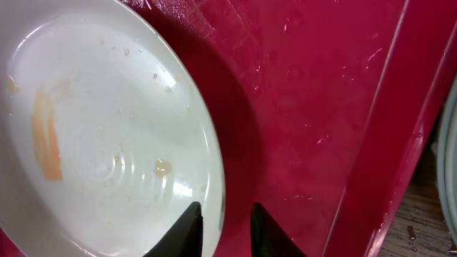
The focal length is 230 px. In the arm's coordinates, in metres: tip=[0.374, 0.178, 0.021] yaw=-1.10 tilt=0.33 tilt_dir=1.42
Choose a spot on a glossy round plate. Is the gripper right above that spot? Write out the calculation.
Glossy round plate: at (111, 160)
Where the gripper would land: (241, 181)
Offset right in the image ≈ -0.079 m
Offset up in the image ≈ 0.004 m
Image right, in the arm's axes = (cos(yaw), sin(yaw)) = (cos(-1.10), sin(-1.10)) = (0.454, -0.891)
Image up, in the arm's axes = (-sin(yaw), cos(yaw)) = (0.891, 0.454)
Move = offset right × image right + offset up × image up = -0.079 × (0.454, -0.891) + 0.004 × (0.891, 0.454) = (-0.032, 0.072) m
Target = tip + move = (0.374, 0.178) + (-0.032, 0.072) = (0.342, 0.250) m
Distance to move = √((-0.032)² + 0.072²) = 0.079 m
Lined up (within 0.02 m)? 0.079 ≥ 0.02, so no
